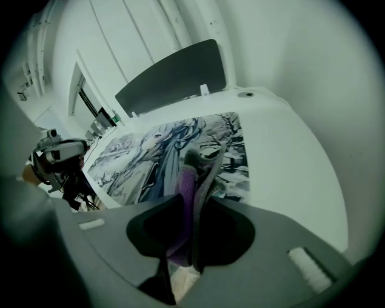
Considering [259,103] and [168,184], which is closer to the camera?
[168,184]

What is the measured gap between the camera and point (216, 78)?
35.3 centimetres

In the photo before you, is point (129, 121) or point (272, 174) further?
point (129, 121)

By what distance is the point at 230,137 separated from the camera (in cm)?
18.2

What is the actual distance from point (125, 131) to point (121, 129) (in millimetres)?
169

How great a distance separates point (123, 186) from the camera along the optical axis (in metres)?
0.196

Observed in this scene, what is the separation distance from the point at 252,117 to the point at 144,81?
606 mm

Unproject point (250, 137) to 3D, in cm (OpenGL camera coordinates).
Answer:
(11.6, 3.3, -16.5)

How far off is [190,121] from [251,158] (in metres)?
0.215

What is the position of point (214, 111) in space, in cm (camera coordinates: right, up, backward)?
(7.2, 14.1, -28.0)

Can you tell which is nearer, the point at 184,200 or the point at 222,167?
the point at 184,200

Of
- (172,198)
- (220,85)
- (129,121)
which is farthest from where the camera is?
(129,121)

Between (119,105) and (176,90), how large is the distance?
73.5 centimetres

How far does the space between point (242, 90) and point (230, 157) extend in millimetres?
392

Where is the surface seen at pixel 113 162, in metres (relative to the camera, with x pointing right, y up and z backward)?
(-0.316, -0.035, -0.302)

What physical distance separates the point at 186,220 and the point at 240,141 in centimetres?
16.0

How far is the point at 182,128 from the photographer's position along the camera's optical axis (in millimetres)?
271

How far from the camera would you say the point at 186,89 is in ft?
1.427

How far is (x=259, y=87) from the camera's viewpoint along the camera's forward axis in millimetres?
326

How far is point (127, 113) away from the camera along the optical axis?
25.74 inches

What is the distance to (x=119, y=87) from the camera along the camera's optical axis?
572mm

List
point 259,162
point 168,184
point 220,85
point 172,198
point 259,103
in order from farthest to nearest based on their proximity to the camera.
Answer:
point 220,85 > point 259,103 > point 168,184 > point 259,162 > point 172,198

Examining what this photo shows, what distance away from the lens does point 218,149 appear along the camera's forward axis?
0.569ft
